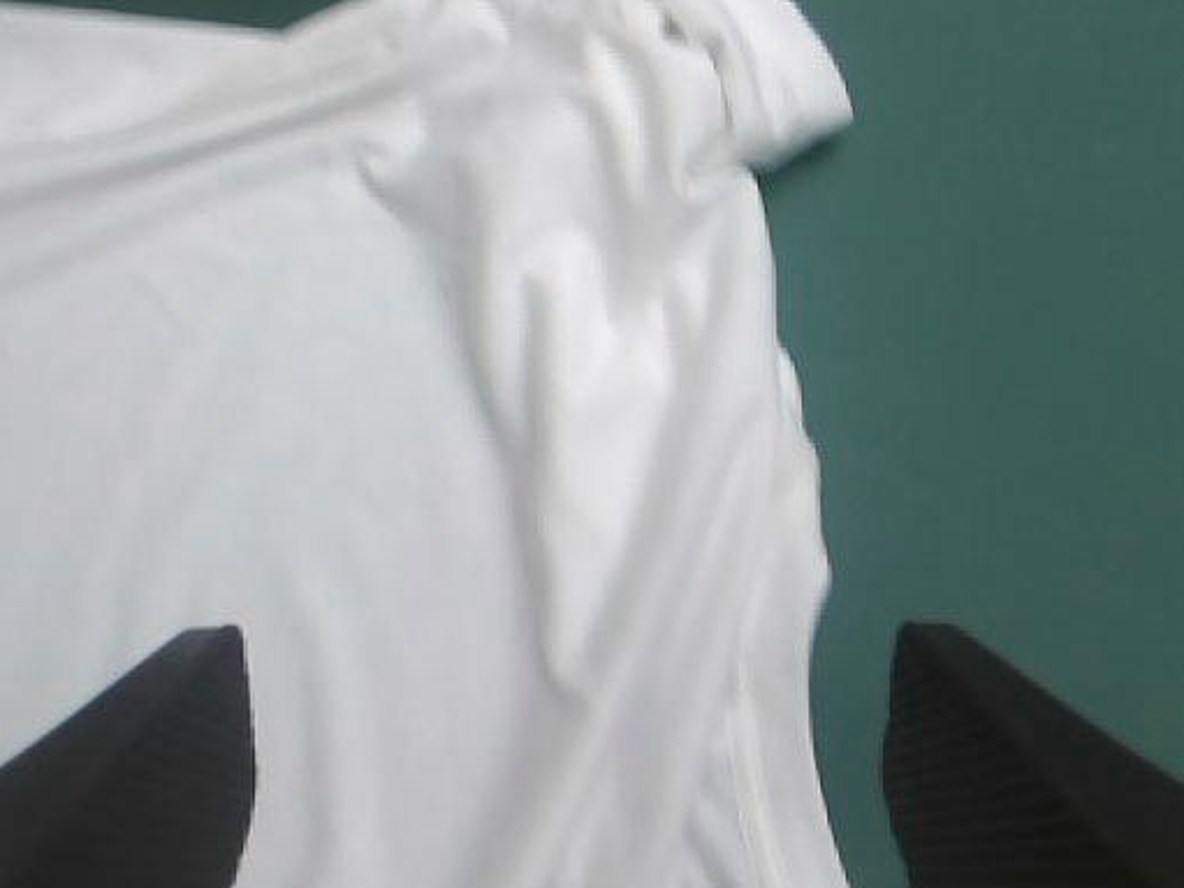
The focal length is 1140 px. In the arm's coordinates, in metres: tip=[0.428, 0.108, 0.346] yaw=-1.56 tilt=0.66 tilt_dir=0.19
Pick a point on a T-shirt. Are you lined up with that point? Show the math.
T-shirt: at (344, 332)
Going straight down, the gripper lands at: (658, 735)
Offset right in the image ≈ -0.111 m
Offset up in the image ≈ 0.137 m
Image right, in the arm's axes = (cos(yaw), sin(yaw)) = (cos(-1.56), sin(-1.56)) = (0.011, -1.000)
Image up, in the arm's axes = (-sin(yaw), cos(yaw)) = (1.000, 0.011)
Move = offset right × image right + offset up × image up = -0.111 × (0.011, -1.000) + 0.137 × (1.000, 0.011) = (0.136, 0.113) m
Goal = tip + move = (0.428, 0.108) + (0.136, 0.113) = (0.564, 0.221) m
Length of the move = √(0.136² + 0.113²) = 0.177 m
Lined up (within 0.02 m)? 0.177 ≥ 0.02, so no
